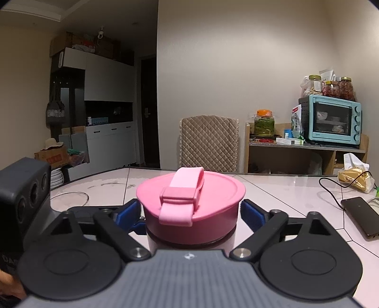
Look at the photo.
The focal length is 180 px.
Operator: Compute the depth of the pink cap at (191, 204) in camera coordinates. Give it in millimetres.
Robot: 102 millimetres
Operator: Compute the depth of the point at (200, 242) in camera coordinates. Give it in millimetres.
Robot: 111 millimetres
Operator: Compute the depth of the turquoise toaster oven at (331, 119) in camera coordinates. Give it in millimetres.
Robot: 839 millimetres
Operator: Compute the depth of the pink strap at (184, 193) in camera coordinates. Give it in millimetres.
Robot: 106 millimetres
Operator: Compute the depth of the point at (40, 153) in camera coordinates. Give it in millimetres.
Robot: 1399 millimetres
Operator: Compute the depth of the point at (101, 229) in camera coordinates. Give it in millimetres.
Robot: 74 millimetres
